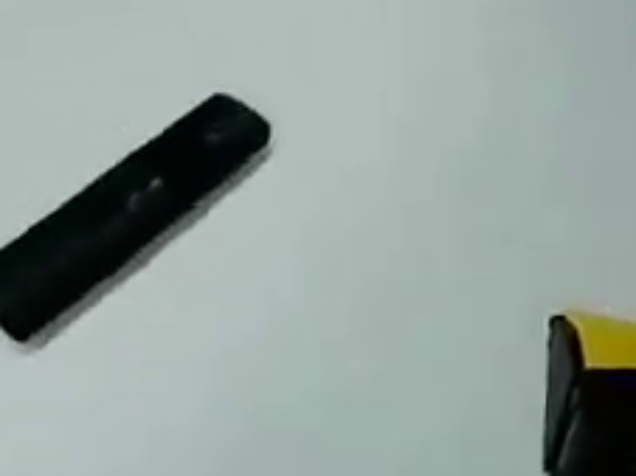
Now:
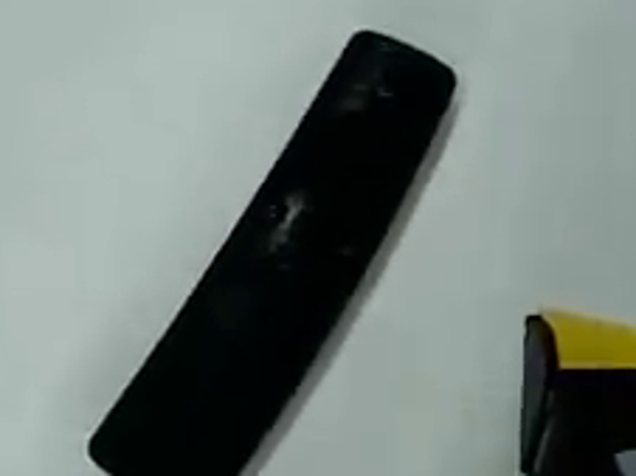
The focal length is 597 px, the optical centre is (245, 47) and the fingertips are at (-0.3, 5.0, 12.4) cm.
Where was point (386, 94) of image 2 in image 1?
[222, 130]
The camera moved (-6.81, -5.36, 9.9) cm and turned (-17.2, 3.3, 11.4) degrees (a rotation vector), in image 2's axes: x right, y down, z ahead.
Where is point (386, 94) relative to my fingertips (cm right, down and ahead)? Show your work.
Match in image 1: (222, 130)
Lens distortion: small
Corrected for the turn = (222, 130) rotated by (17.2, -3.3, -11.4) degrees = (186, -43)
Disparity in x = 186 - 386 = -200 px
Pixels from centre = 186 - 245 = -59 px
Depth = (focal length · move right - pixels from centre · move ahead) / disparity = (597 · (-6.81) - (-59) · 9.9) / (-200) = (-4065.57 - (-584.1)) / (-200) = -3481.47 / (-200) = 17.4 cm
Right of the camera = (x - centre x) · depth / focal length = (386 - 245) · 17.4 / 597 = 4.1 cm
Down from the camera = (y - centre y) · depth / focal length = (94 - 47) · 17.4 / 597 = 1.4 cm
From the fingertips = (right, down, depth) - fingertips = (4.1, 1.4, 17.4) - (-0.3, 5.0, 12.4) = (4.4, -3.6, 5.0) cm
Between the fingers? no
